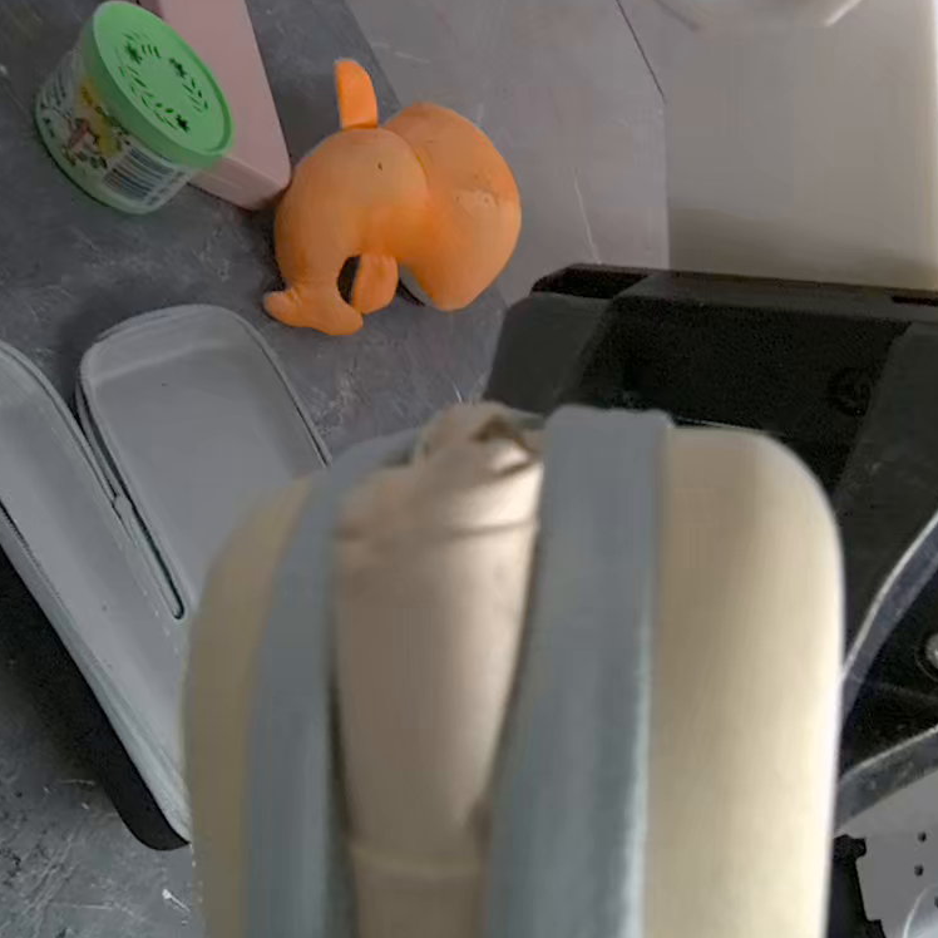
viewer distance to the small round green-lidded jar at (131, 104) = 35 centimeters.
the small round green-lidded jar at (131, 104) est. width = 8 centimeters.
